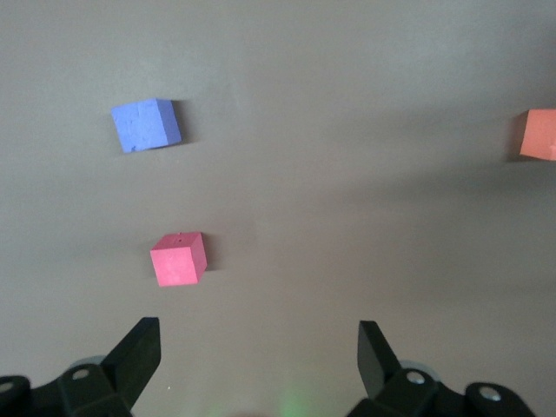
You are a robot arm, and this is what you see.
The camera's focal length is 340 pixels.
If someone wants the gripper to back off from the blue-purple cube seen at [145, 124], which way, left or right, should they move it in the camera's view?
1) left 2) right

2

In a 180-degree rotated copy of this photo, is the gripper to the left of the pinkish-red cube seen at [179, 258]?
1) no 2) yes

2

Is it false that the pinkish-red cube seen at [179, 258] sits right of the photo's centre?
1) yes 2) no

1

